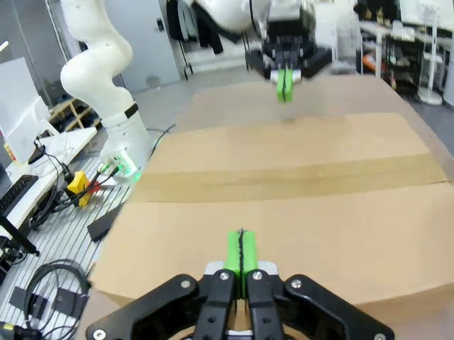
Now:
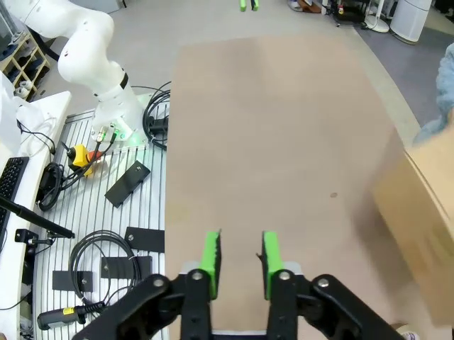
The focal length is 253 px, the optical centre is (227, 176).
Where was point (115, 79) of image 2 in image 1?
[121, 105]
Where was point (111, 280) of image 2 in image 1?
[59, 314]
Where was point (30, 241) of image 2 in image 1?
[6, 249]
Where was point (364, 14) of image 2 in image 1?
[416, 86]
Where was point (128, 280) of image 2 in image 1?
[74, 318]
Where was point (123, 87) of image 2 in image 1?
[129, 116]
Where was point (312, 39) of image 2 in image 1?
[346, 79]
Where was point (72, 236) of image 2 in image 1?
[36, 253]
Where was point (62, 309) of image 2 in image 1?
[4, 323]
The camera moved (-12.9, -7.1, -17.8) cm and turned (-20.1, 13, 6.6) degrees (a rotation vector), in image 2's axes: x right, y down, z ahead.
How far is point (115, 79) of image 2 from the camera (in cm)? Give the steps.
Same point in image 1: (121, 105)
Lens distortion: too large to triangulate
Depth ≈ 62.7 cm
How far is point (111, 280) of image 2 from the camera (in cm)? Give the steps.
Same point in image 1: (59, 314)
Lens distortion: too large to triangulate
Depth ≈ 58.6 cm
